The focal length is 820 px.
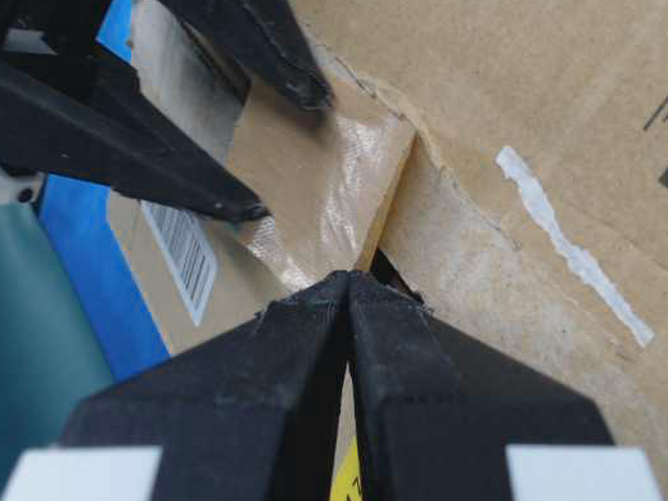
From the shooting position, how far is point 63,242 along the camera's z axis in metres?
0.66

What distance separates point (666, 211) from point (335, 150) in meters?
0.08

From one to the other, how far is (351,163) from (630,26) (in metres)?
0.07

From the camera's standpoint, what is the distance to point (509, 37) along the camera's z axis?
0.15 metres

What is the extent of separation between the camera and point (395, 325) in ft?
0.36

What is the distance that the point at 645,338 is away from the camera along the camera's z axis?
12.4cm

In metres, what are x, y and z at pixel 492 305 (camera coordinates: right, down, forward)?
(0.029, 0.010, 0.148)

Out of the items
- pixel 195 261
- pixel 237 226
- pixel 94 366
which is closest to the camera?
pixel 237 226

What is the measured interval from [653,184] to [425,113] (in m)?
0.05

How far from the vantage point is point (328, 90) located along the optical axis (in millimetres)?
183

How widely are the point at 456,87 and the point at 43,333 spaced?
50.6 cm

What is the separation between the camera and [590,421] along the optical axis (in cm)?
7.2

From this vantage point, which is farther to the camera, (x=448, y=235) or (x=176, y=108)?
(x=176, y=108)

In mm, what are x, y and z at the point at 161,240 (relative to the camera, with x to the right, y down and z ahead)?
(-57, -3, 272)

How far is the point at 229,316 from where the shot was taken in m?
0.23

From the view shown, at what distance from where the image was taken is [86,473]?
0.07 metres

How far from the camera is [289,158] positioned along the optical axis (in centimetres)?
19.6

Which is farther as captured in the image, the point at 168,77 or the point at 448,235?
the point at 168,77

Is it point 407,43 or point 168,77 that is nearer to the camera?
point 407,43

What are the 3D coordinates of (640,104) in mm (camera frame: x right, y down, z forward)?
(47, -23, 126)

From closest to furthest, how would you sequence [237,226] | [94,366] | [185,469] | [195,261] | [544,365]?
[185,469] < [544,365] < [237,226] < [195,261] < [94,366]

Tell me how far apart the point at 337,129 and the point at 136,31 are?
0.12 metres

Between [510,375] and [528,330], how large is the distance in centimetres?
5.7
